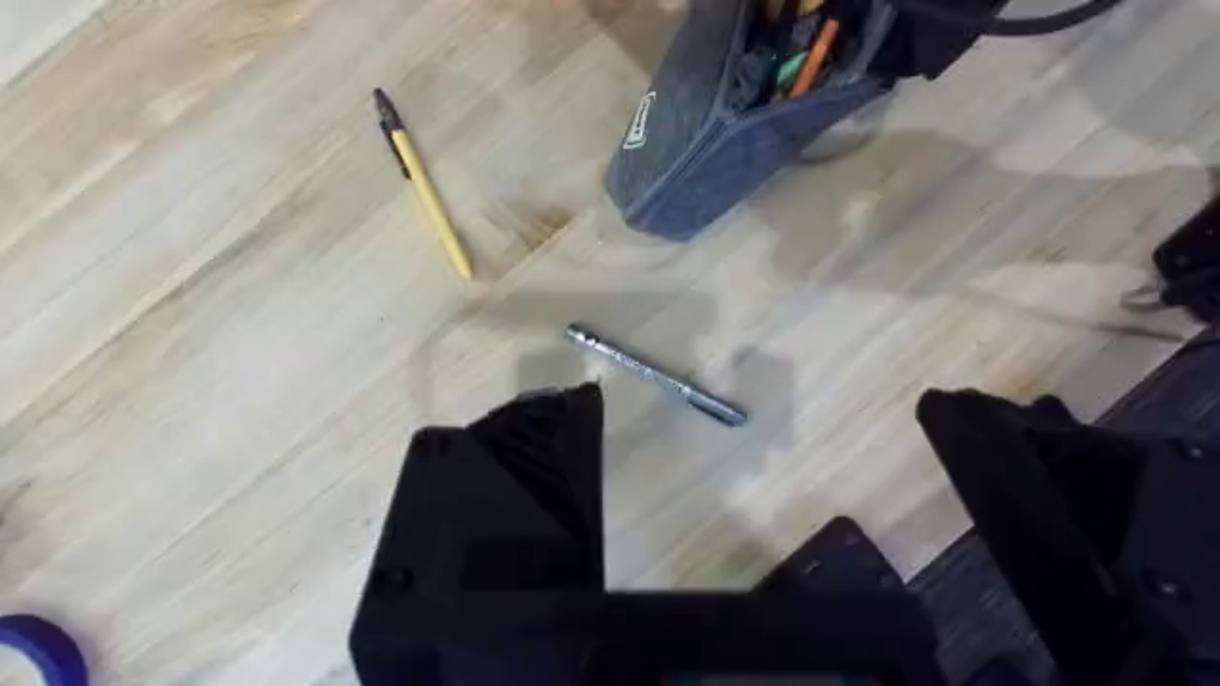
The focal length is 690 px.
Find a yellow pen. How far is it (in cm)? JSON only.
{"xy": [422, 185], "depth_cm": 48.5}
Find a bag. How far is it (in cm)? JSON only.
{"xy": [715, 141], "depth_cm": 40.6}
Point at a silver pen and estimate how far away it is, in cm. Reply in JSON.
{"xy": [654, 374], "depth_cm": 49.3}
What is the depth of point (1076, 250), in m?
0.514
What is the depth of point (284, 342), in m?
0.487
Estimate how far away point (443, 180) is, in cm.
49.2
